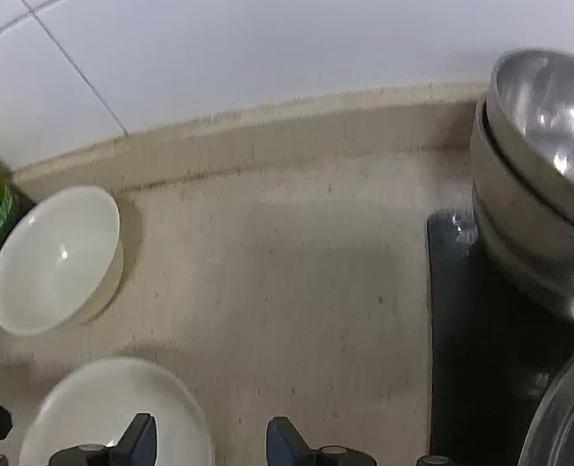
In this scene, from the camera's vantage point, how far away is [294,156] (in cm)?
32.8

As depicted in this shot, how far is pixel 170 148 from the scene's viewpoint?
0.328 m

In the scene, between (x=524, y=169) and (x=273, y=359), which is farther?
(x=273, y=359)

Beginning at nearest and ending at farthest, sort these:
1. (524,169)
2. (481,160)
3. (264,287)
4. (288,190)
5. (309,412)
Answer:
1. (524,169)
2. (481,160)
3. (309,412)
4. (264,287)
5. (288,190)

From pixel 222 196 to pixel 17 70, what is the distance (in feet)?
0.575

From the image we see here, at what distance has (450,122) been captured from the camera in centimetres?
28.7

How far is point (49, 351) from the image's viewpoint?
0.296m

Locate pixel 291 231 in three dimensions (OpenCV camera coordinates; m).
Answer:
(0.003, -0.001, 0.298)

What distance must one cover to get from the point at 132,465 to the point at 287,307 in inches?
7.07

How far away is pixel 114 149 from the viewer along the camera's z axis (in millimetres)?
336

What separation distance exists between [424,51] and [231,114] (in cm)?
13.6

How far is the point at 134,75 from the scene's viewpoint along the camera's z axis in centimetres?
29.0

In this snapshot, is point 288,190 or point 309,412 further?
point 288,190

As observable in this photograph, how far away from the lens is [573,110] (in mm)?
192

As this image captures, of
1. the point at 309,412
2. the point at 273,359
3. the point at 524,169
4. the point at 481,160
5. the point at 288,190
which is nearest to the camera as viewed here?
the point at 524,169

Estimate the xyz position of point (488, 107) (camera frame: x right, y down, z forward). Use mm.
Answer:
(85, -55, 180)

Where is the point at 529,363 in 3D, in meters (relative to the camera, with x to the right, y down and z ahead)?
(0.124, 0.059, 0.208)

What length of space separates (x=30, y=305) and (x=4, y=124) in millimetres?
150

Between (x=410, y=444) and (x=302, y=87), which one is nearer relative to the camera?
(x=410, y=444)

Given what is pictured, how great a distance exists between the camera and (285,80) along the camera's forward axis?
11.54 inches

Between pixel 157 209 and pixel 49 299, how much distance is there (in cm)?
10.7

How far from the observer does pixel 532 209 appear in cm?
16.2

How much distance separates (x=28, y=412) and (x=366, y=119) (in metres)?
0.301
